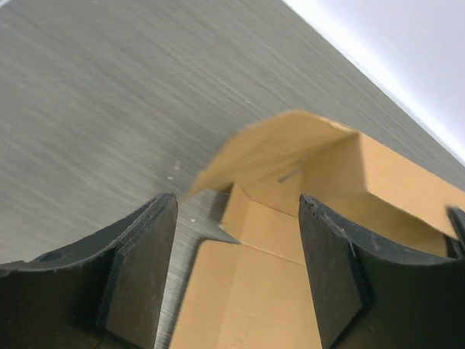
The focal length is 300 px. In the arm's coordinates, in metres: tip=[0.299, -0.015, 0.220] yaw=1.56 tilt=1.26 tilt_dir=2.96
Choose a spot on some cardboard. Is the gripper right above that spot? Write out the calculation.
Cardboard: at (247, 299)
Where the gripper would land: (147, 239)
Error right in the picture: about 0.121 m
Error up in the picture: about -0.064 m
Picture right, in the arm's axes = (cos(yaw), sin(yaw)) = (cos(1.56), sin(1.56)) = (0.011, 1.000)
Picture up, in the arm's axes = (-sin(yaw), cos(yaw)) = (-1.000, 0.011)
Move = error right * picture right + error up * picture up = 0.121 * (0.011, 1.000) + (-0.064) * (-1.000, 0.011) = (0.065, 0.120) m
Target = tip + move = (0.299, -0.015) + (0.065, 0.120) = (0.364, 0.105) m
Length of the move = sqrt(0.065^2 + 0.120^2) = 0.136 m
Lined up (within 0.02 m)? 0.136 >= 0.02, so no
